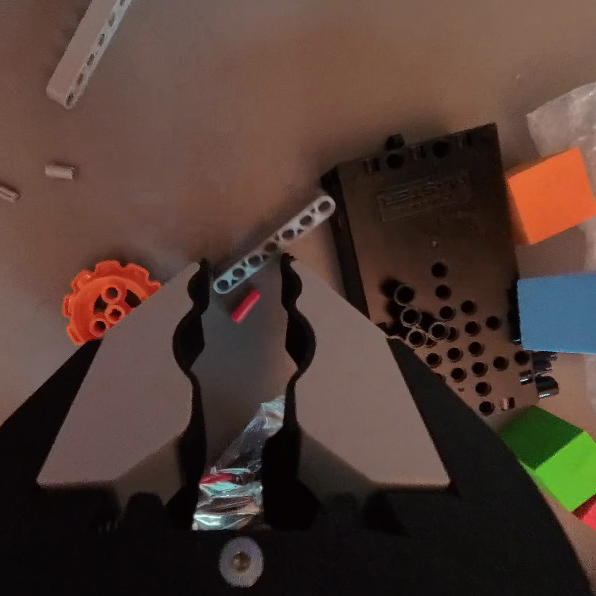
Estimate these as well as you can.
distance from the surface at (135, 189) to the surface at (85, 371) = 9.1 centimetres.
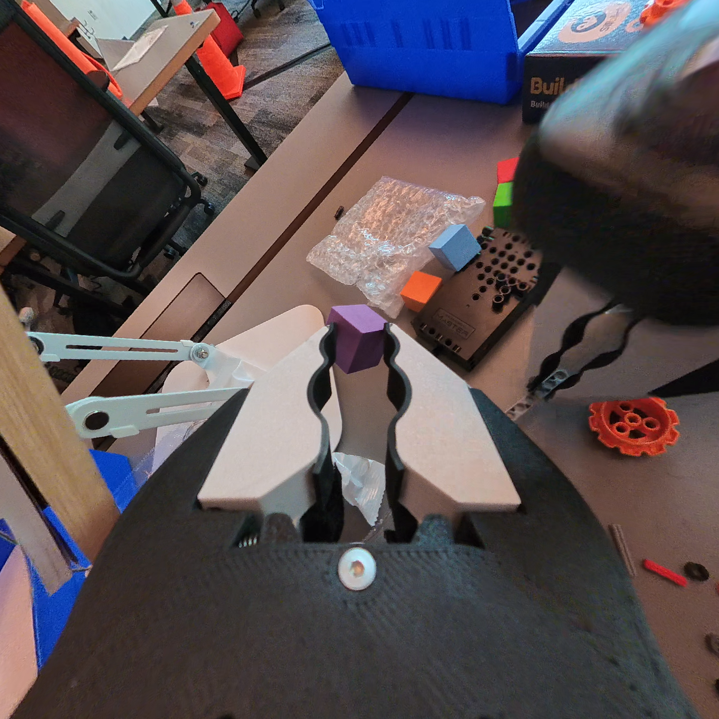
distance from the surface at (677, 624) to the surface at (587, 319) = 15.8 centimetres.
